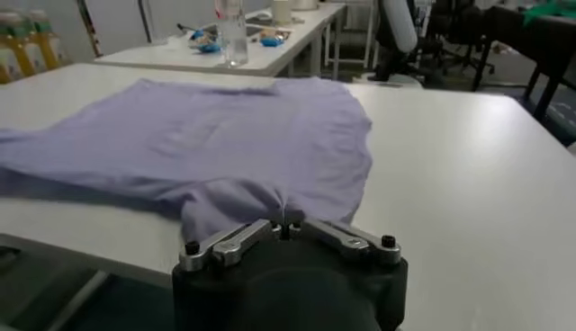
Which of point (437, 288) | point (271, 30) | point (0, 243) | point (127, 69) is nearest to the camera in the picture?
point (437, 288)

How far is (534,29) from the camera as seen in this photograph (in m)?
1.915

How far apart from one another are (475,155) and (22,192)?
622mm

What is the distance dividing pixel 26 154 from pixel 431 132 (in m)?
0.613

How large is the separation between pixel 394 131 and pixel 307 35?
3.251ft

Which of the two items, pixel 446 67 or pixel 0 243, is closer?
pixel 0 243

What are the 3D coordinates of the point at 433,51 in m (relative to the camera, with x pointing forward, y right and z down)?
(3.001, 1.440, -1.186)

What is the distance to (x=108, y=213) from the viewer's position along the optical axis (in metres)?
0.344

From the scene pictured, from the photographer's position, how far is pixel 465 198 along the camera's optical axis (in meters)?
0.357

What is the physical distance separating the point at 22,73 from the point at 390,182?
1117mm

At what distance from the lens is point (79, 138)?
47.7 centimetres

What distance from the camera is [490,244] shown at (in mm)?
298

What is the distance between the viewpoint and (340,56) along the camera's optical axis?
390.1cm

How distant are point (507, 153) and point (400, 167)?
0.173m

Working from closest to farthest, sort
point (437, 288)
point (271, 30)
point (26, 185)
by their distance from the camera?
point (437, 288)
point (26, 185)
point (271, 30)

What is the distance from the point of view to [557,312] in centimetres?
23.8

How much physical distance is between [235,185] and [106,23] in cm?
199.5

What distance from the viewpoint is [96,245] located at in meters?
0.304

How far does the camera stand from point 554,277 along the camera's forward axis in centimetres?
26.5

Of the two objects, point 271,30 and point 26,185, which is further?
point 271,30

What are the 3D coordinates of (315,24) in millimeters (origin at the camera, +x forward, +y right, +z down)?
(1558, 127, -755)

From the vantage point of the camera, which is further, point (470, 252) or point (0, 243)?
point (0, 243)

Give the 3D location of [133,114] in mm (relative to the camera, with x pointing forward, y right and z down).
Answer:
(564, -300, -103)
